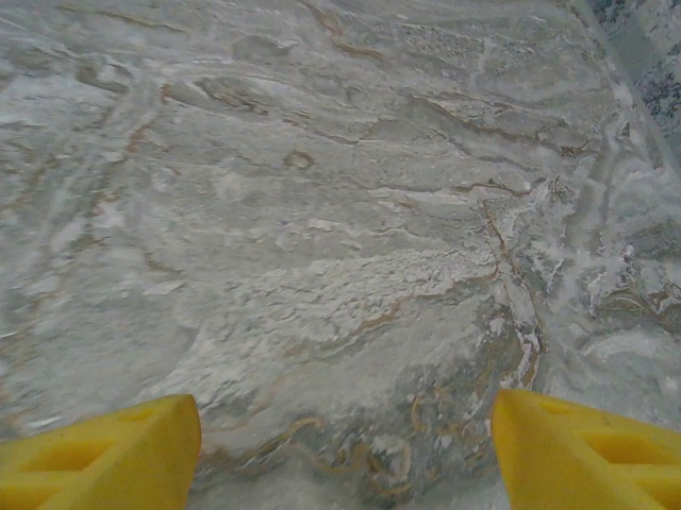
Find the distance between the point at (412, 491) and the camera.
approximately 0.151m
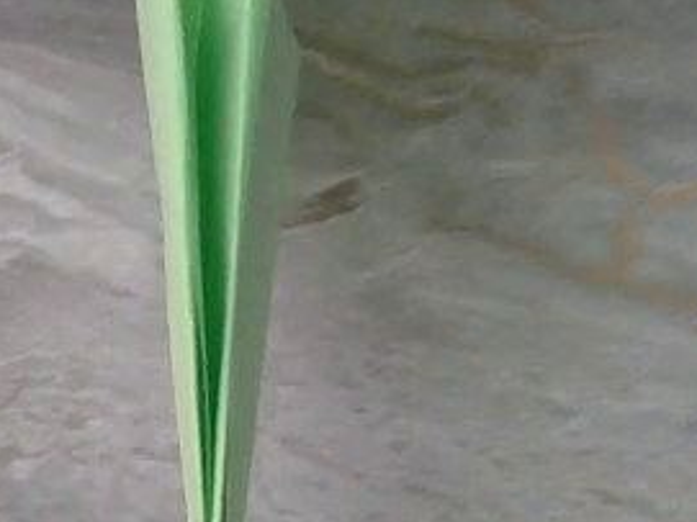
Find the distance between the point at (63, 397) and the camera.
approximately 0.193m
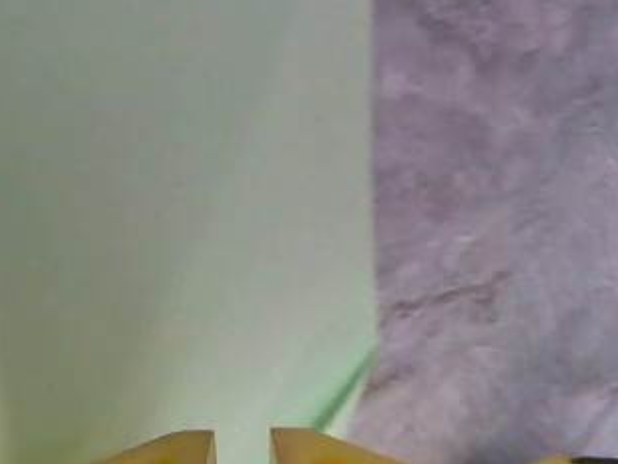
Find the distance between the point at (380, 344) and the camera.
approximately 0.174m
